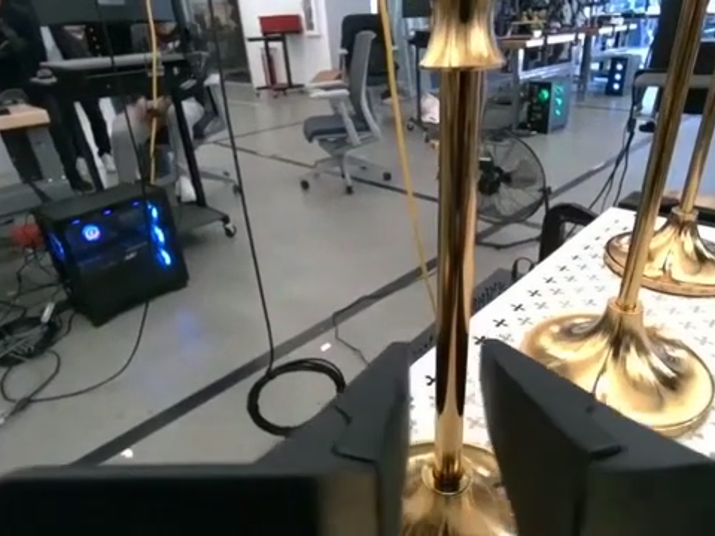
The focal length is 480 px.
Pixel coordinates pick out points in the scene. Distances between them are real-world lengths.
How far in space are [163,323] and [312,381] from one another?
0.818 meters

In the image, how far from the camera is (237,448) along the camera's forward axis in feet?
4.694

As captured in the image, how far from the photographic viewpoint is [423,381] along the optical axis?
17.8 cm

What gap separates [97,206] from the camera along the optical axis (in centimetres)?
205.7

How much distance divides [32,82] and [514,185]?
227.9cm

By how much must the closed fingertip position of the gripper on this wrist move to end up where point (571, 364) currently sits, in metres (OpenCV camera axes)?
(0.057, 0.014, 0.057)

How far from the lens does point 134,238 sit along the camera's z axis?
2.183 m

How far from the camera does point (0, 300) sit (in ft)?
7.402

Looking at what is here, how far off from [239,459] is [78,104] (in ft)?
6.628

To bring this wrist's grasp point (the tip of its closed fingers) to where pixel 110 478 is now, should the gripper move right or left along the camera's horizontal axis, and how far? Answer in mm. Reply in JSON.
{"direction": "left", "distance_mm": 37}

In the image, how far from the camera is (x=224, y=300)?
2214 millimetres

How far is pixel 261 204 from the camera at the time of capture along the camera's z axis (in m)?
3.278

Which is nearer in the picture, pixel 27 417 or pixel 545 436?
pixel 545 436

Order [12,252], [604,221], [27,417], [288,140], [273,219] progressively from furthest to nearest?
[288,140] → [273,219] → [12,252] → [27,417] → [604,221]

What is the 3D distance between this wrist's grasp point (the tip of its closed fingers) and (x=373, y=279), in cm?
215.7

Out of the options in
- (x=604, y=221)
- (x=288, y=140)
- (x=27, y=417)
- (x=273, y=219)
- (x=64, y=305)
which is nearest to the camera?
(x=604, y=221)

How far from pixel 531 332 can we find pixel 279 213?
2999 mm

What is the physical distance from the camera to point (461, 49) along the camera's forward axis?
66mm

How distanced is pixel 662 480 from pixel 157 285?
7.987 ft

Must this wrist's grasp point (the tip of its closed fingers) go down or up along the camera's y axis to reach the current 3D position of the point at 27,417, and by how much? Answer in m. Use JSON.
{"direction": "down", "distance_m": 0.471}

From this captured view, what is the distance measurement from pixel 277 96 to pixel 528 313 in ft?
21.944

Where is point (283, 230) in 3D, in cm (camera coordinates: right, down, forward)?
(-42.4, -22.1, 286.2)

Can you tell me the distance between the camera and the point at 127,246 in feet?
7.116

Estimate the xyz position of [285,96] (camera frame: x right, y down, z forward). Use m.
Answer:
(-0.929, -2.240, 6.382)

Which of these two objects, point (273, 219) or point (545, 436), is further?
point (273, 219)

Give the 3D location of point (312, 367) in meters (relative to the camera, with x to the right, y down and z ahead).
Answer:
(-0.121, 0.270, 1.327)

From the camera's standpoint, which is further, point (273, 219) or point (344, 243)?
point (273, 219)
